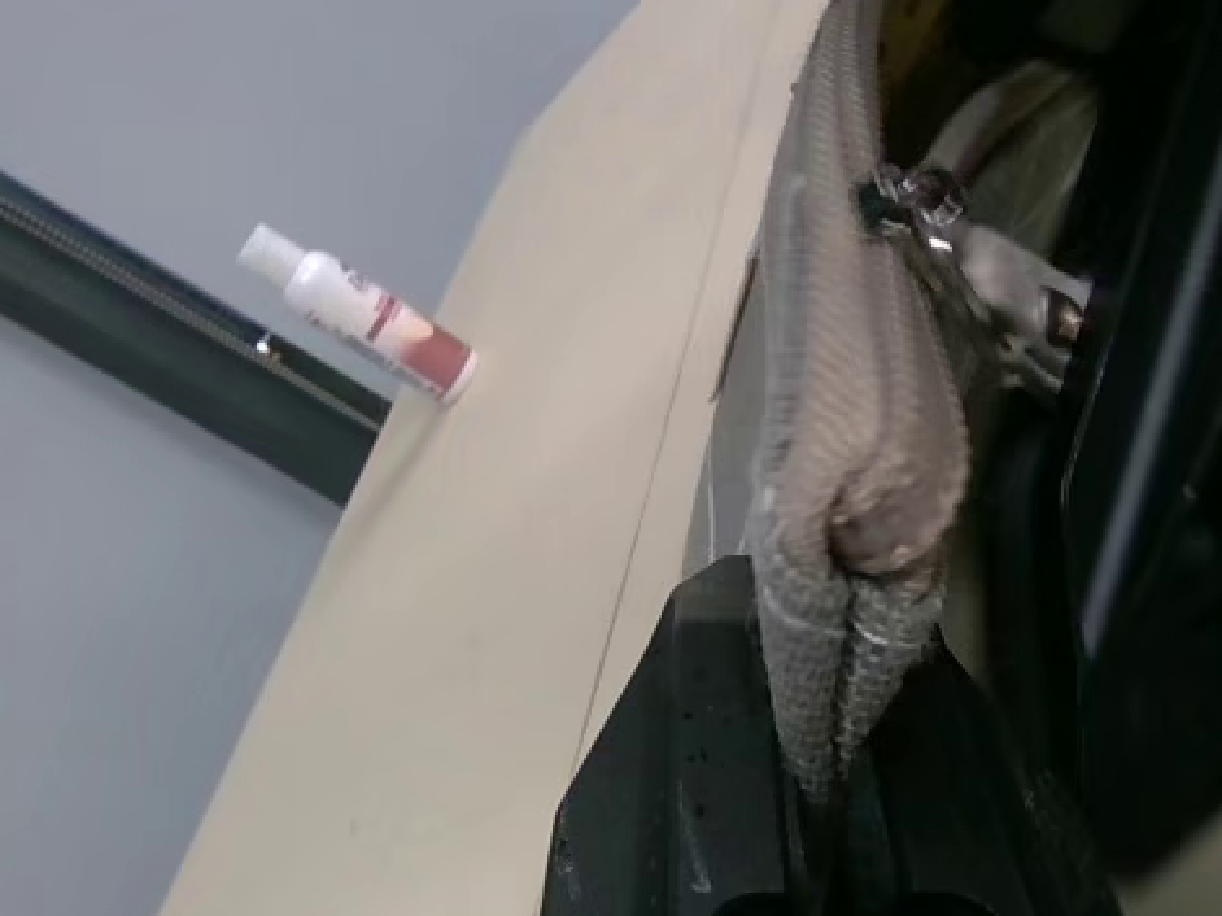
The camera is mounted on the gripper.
Exceeds 0.07 meters in width: the bottle at (333, 297)? -> no
I'd like the real length of the bottle at (333, 297), please. (in metres) -> approximately 0.142 meters
Estimate the camera's range to the bottle at (333, 297). (in metres) -> approximately 0.576 meters
